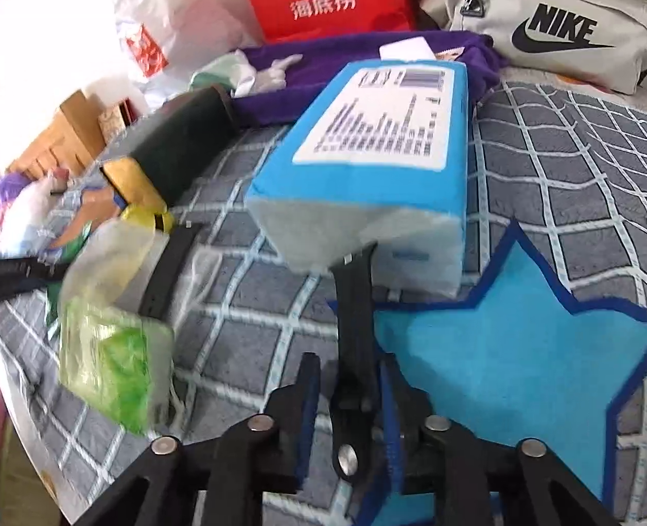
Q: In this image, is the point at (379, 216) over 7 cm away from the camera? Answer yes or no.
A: Yes
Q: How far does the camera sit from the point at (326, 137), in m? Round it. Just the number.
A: 0.14
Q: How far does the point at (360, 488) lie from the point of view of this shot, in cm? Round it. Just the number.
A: 10
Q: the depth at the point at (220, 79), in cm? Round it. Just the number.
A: 30
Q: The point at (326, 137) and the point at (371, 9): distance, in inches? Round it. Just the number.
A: 14
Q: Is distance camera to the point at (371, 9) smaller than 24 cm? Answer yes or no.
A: No
